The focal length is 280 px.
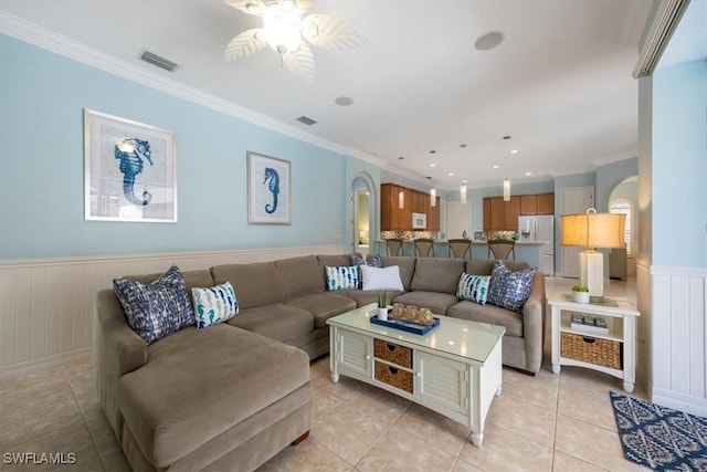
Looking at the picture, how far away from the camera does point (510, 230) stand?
823 centimetres

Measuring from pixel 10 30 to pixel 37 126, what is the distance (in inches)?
28.1

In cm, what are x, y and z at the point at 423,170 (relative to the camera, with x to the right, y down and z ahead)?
(181, -168, 729)

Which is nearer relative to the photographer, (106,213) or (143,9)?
(143,9)

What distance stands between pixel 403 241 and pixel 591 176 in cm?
510

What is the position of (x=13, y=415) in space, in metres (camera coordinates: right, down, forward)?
(-2.20, 1.16, 1.83)

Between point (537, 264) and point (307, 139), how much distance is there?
4.51m

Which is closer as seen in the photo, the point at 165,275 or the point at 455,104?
the point at 165,275

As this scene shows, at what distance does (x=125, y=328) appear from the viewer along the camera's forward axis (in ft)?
5.64

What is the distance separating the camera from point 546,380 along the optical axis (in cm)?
226

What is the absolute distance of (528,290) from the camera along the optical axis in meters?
2.62

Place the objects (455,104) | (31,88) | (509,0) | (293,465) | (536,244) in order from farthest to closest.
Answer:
(536,244), (455,104), (31,88), (509,0), (293,465)

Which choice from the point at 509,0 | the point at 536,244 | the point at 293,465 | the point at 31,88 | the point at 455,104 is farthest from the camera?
the point at 536,244

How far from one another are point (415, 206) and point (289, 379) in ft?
21.2

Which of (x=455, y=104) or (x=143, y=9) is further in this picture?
(x=455, y=104)

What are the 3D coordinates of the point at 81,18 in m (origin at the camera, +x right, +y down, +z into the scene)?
(-2.10, -1.67, 2.17)

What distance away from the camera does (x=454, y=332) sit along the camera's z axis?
2031mm

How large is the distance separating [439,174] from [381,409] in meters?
6.78

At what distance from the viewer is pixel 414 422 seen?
1784mm

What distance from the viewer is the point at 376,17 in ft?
6.94

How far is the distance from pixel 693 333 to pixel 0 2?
5333mm

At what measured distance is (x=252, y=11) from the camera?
1.64 meters

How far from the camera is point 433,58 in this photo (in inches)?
103
